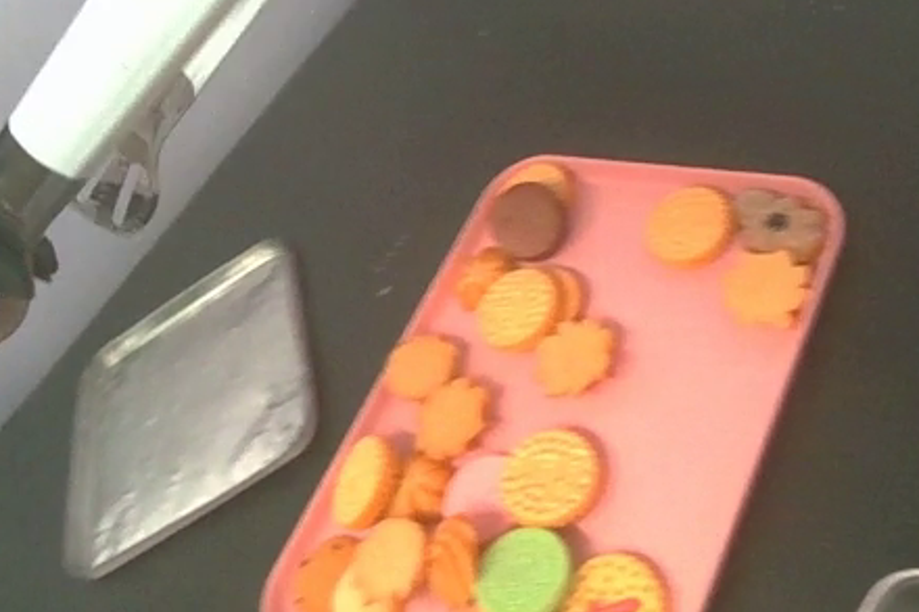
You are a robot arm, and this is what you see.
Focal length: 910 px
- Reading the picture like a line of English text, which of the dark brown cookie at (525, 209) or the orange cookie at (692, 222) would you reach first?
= the dark brown cookie
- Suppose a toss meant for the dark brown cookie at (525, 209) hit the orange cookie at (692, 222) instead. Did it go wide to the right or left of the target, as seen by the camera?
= right
